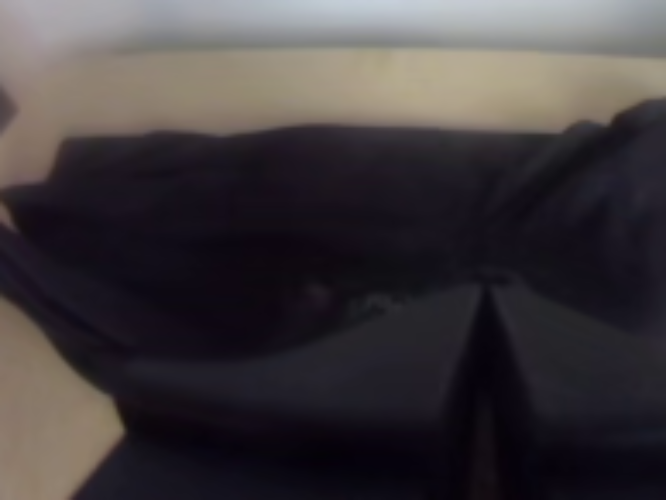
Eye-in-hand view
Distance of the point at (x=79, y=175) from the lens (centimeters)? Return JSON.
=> {"value_cm": 50.7}
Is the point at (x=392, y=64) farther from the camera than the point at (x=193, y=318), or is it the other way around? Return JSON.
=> {"value": "point at (x=392, y=64)"}
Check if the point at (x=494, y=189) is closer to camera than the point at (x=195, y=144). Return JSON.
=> {"value": true}
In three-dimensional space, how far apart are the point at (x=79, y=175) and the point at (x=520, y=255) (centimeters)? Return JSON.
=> {"value_cm": 44.3}
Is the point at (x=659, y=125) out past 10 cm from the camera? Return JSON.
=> {"value": true}
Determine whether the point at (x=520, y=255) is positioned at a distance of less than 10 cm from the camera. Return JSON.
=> {"value": false}
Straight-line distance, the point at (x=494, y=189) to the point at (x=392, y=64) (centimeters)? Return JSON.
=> {"value_cm": 19.4}
